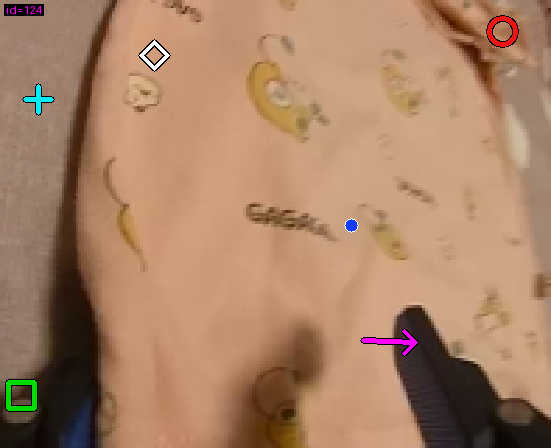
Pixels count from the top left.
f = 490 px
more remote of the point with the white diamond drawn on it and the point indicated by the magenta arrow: The point with the white diamond drawn on it
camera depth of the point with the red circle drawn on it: 38 centimetres
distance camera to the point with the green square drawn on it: 8 centimetres
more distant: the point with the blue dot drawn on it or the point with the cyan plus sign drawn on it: The point with the blue dot drawn on it
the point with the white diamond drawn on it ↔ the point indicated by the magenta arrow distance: 10 centimetres
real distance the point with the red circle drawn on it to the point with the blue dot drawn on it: 33 centimetres
